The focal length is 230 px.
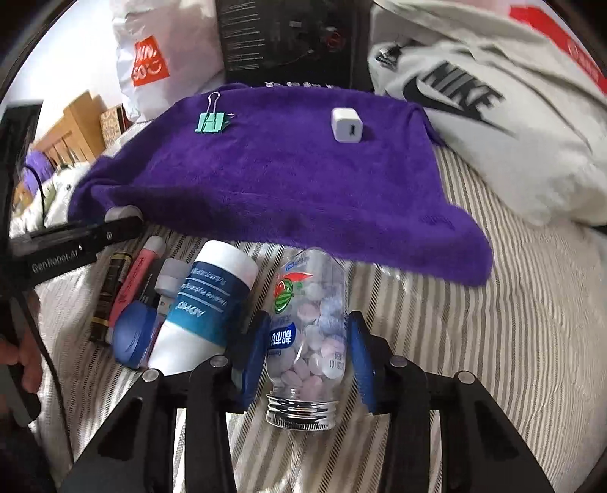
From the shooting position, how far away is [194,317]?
0.310ft

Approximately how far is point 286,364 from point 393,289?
0.257 ft

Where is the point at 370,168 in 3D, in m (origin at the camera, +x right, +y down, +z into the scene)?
(0.053, -0.078, 0.188)

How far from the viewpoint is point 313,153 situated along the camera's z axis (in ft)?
0.66

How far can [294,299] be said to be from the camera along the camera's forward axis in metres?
0.10

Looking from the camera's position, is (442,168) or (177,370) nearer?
(177,370)

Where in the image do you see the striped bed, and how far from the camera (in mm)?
(493, 341), 110 mm

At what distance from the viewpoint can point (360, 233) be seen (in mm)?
121

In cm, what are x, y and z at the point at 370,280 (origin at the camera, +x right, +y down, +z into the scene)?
(3.7, 1.3, 13.8)

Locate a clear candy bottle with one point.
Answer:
(309,326)

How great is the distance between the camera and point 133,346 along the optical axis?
86 millimetres

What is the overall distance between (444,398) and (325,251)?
10.5cm

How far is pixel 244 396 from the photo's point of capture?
0.217 ft

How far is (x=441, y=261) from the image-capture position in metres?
0.12

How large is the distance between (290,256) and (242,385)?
9.1 cm

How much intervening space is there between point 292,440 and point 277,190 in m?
0.17

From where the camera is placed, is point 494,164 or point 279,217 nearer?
point 279,217

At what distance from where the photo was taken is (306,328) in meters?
0.10

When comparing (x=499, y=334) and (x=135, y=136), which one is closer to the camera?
(x=499, y=334)

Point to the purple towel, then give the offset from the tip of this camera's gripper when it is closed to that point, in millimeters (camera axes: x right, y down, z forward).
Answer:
(288, 182), offset (-17, -97, 51)
